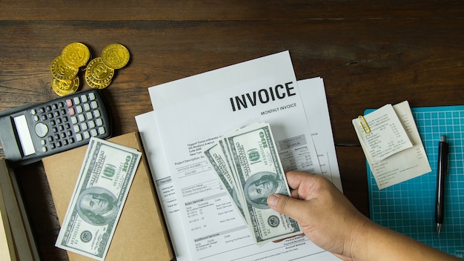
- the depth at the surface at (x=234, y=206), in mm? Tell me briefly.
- 778 millimetres.
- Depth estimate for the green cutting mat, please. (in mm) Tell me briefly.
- It's about 774 millimetres away.
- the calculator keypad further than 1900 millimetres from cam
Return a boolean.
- False
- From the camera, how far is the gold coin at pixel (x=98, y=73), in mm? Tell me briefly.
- Somewhere near 782 millimetres.
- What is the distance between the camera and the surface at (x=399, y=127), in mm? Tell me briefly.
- It's 768 millimetres away.
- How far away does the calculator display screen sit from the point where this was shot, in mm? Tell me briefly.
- Approximately 778 millimetres.
